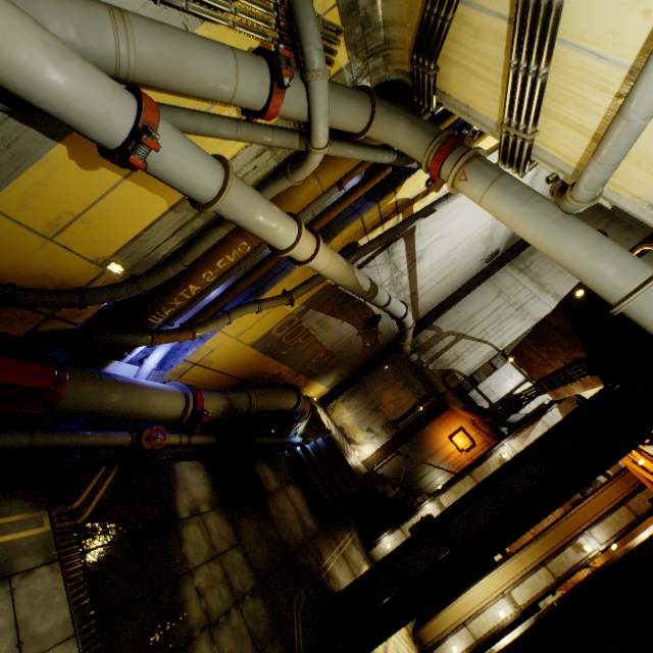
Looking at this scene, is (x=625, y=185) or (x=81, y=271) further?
(x=81, y=271)

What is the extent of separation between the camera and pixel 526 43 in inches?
118

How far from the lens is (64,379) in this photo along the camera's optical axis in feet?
14.3

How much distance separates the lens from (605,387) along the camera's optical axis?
779cm

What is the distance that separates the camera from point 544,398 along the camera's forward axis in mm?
13422

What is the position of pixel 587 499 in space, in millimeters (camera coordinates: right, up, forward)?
(7866, -5218, 9852)

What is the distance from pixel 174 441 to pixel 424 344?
39.4 ft

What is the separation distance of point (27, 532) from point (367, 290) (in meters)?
6.37

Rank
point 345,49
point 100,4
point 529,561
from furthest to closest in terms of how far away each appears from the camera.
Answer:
point 529,561 → point 345,49 → point 100,4

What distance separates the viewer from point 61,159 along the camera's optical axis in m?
3.50

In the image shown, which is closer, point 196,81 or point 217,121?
point 196,81

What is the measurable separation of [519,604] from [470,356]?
8569 mm

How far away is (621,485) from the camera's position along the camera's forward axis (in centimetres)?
987

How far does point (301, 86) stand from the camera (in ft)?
12.1

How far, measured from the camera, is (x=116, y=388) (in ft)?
16.7

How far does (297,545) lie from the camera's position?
794 cm

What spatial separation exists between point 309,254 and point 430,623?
1195cm

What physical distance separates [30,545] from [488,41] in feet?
23.8

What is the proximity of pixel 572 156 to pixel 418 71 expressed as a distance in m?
2.30

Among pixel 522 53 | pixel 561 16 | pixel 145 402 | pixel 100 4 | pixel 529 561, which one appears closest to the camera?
pixel 100 4

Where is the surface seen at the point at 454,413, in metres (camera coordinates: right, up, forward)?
(5.55, -3.78, 14.16)

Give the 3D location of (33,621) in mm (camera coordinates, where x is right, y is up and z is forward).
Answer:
(-2815, -2834, 3133)
